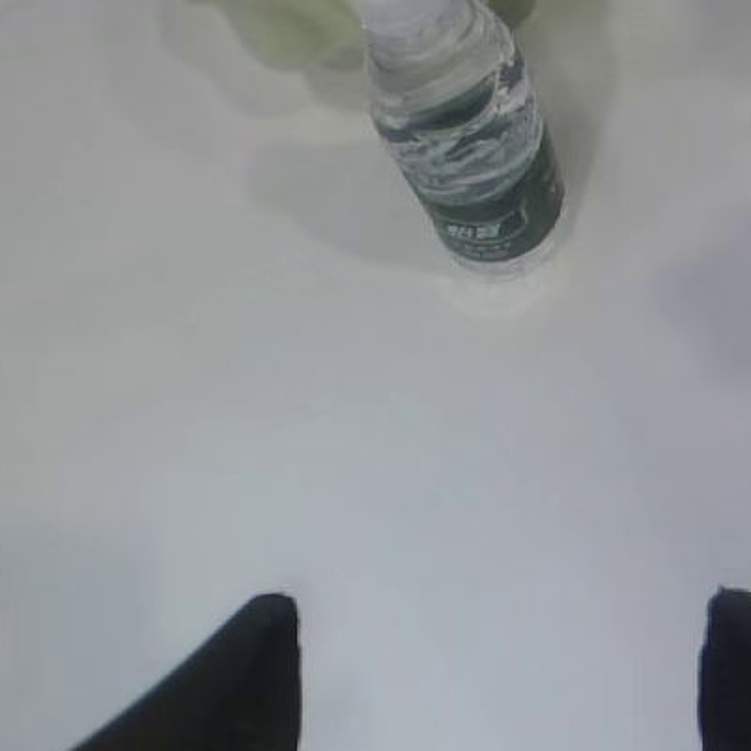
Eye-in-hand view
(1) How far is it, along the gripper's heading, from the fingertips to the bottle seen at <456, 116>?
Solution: 21.9 centimetres
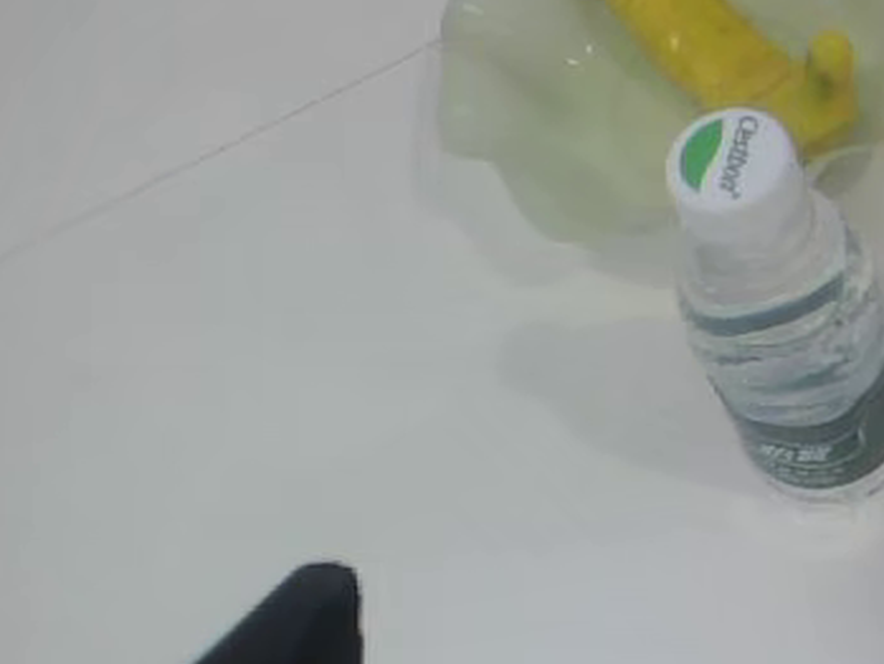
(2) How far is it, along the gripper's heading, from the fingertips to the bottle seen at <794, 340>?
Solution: 21.5 centimetres
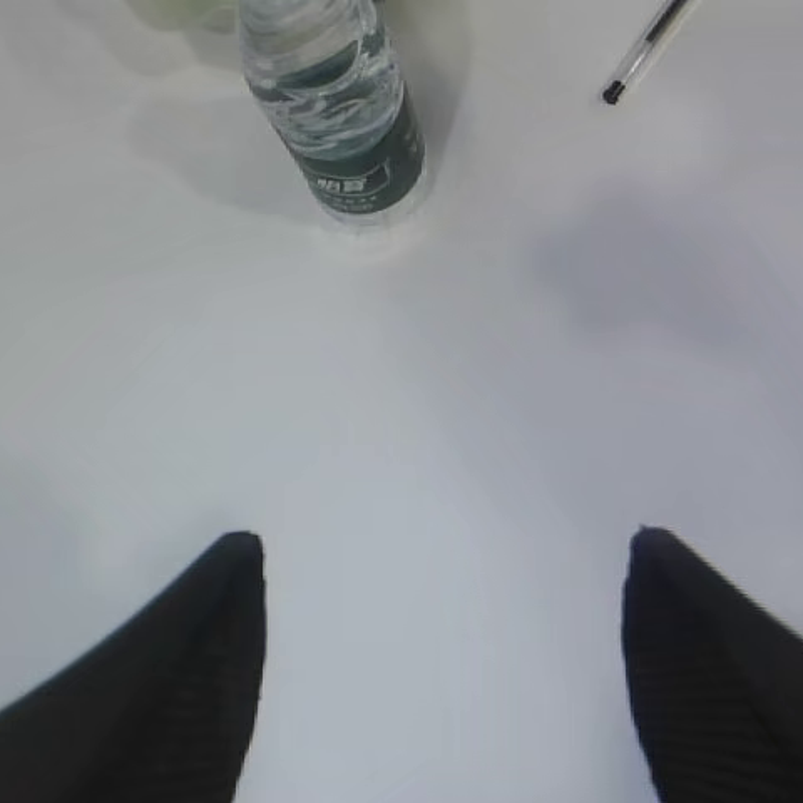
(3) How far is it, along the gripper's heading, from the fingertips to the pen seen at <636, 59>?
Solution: 35.0 centimetres
